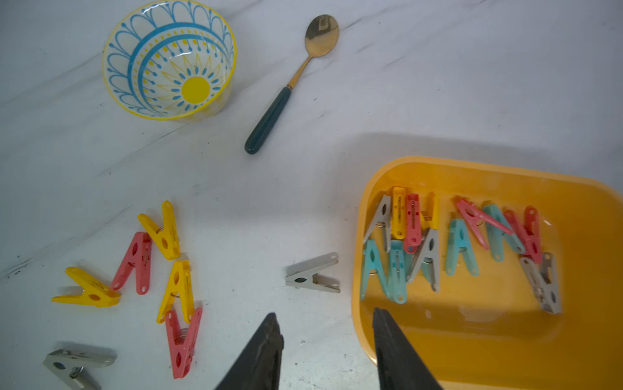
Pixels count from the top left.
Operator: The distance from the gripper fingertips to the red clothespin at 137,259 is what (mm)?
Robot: 212
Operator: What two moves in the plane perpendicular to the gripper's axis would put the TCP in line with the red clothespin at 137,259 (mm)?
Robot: left 177, down 59
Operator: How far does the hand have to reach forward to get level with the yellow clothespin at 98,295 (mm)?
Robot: 84
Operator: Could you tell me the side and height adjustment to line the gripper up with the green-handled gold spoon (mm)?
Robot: right 4, up 134
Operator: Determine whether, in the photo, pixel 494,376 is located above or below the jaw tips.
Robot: below
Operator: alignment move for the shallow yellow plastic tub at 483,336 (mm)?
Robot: right 165, down 131
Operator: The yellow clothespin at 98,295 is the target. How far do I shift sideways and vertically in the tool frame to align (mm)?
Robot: left 213, down 87
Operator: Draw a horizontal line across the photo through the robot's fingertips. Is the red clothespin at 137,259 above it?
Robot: yes
